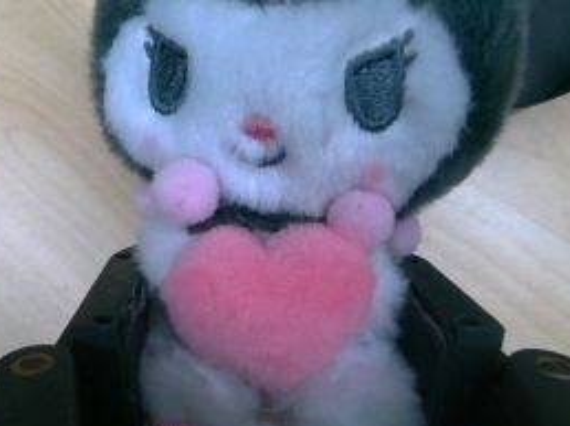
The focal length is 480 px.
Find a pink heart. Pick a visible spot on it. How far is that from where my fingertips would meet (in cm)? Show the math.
Where the fingertips would meet: pixel (262, 301), depth ≈ 11.2 cm
Pink heart: pixel (266, 299), depth ≈ 6.0 cm
Ahead = object depth − fingertip depth = 6.0 − 11.2 = -5.2 cm
Right of the fingertips ≈ -0.4 cm
Down from the fingertips ≈ -0.4 cm
Straight-line distance = √(ahead² + right² + down²) = √((-5.2)² + (-0.4)² + (-0.4)²) = 5.2 cm
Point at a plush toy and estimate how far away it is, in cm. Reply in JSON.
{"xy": [301, 115], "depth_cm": 6.1}
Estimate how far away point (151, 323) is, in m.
0.084
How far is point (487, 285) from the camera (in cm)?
18.9
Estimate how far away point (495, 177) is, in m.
0.186
